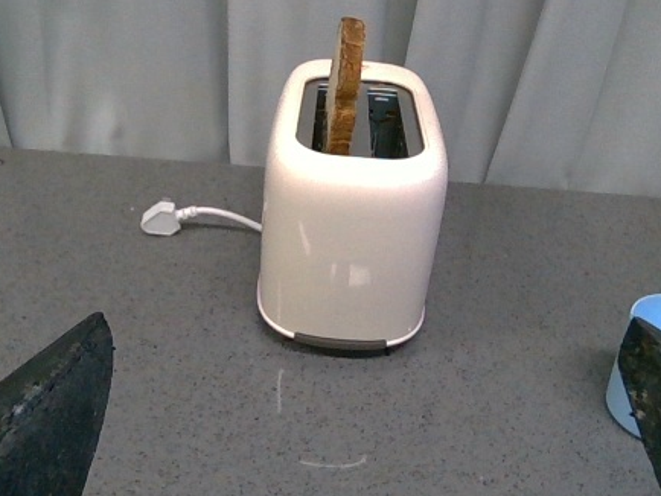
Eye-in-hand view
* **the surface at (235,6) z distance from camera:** 61.1 cm
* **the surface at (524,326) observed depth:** 52.9 cm
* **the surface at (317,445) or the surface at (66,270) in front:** the surface at (317,445)
